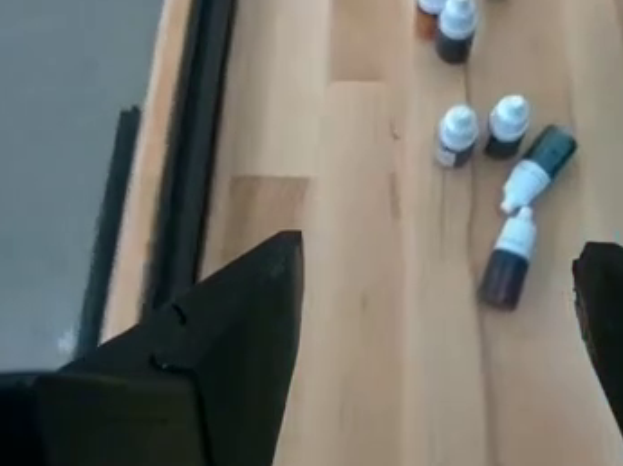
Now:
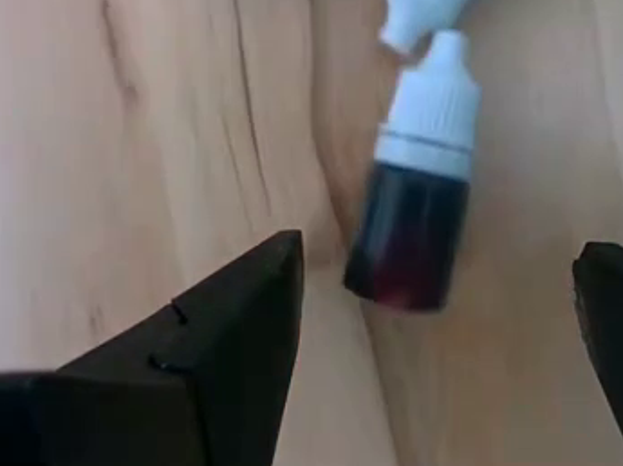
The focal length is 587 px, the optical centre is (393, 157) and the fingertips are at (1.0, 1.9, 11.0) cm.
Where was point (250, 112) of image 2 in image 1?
[442, 227]
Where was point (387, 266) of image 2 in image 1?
[495, 286]
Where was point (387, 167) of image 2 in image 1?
[498, 250]
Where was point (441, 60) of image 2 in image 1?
[523, 216]
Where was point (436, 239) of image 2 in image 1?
[514, 280]
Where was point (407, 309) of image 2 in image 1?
[499, 309]
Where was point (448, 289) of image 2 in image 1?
[518, 303]
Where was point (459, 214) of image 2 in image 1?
[524, 274]
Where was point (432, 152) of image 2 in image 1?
[517, 247]
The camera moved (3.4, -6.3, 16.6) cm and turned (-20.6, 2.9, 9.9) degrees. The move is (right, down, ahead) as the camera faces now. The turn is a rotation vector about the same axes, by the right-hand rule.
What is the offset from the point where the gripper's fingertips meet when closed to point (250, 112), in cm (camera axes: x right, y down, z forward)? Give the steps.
Match in image 1: (442, 227)
Lens distortion: small
With the camera's turn undone = (442, 227) rotated by (20.6, -2.9, -9.9) degrees = (406, 7)
Parallax in x = 406 − 250 = 156 px
Pixels from centre = 406 − 393 = 13 px
Depth = (focal length × move right − pixels from centre × move ahead) / parallax = (587 × 3.4 − 13 × 16.6) / 156 = (1995.8 − 215.8) / 156 = 1780 / 156 = 11.4 cm
Right of the camera = (x − centre x) × depth / focal length = (250 − 393) × 11.4 / 587 = -2.8 cm
Down from the camera = (y − centre y) × depth / focal length = (112 − 157) × 11.4 / 587 = -0.9 cm
Offset = (right, down, depth) − fingertips = (-2.8, -0.9, 11.4) − (1.0, 1.9, 11.0) = (-3.8, -2.8, 0.4) cm
Between the fingers? no
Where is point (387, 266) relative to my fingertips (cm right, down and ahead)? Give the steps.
Match in image 1: (495, 286)
Lens distortion: small
With the camera's turn undone = (495, 286) rotated by (20.6, -2.9, -9.9) degrees = (466, 57)
Parallax in y = 57 − 266 = -209 px
Pixels from centre = 57 − 157 = -100 px
Depth = (focal length × move down − pixels from centre × move ahead) / parallax = (587 × (-6.3) − (-100) × 16.6) / (-209) = (-3698.1 − (-1660)) / (-209) = -2038.1 / (-209) = 9.8 cm
Right of the camera = (x − centre x) × depth / focal length = (387 − 393) × 9.8 / 587 = -0.1 cm
Down from the camera = (y − centre y) × depth / focal length = (266 − 157) × 9.8 / 587 = 1.8 cm
Offset = (right, down, depth) − fingertips = (-0.1, 1.8, 9.8) − (1.0, 1.9, 11.0) = (-1.1, -0.1, -1.2) cm
Between the fingers? yes
